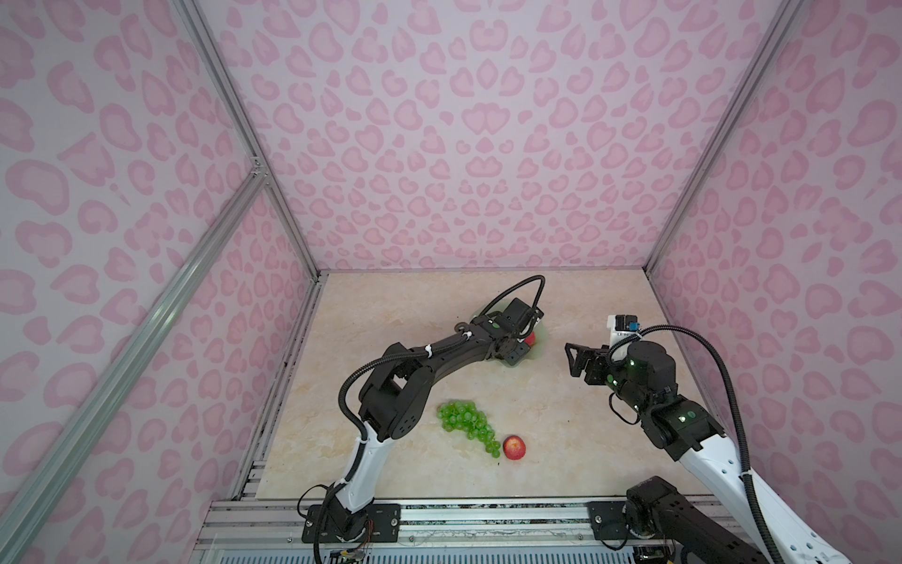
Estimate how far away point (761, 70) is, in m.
0.767
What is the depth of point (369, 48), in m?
0.776
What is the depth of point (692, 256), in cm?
105.6
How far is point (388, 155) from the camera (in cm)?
95.7
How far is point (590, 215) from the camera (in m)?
1.107
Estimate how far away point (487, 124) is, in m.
0.903
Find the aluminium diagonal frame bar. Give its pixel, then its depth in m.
(110, 388), 0.529 m
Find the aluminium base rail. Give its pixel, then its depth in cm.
(224, 525), 76.7 cm
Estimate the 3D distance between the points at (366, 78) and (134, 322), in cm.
68.7
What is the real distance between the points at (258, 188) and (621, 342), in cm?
91.7
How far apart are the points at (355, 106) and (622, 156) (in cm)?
71.0
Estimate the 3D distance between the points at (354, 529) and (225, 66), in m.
1.013
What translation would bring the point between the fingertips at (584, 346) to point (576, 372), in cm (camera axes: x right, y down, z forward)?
-4.2, 4.3, -7.5
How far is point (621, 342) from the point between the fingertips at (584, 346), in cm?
14.2
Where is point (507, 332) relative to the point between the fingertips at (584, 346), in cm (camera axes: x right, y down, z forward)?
-17.6, -3.7, -6.5
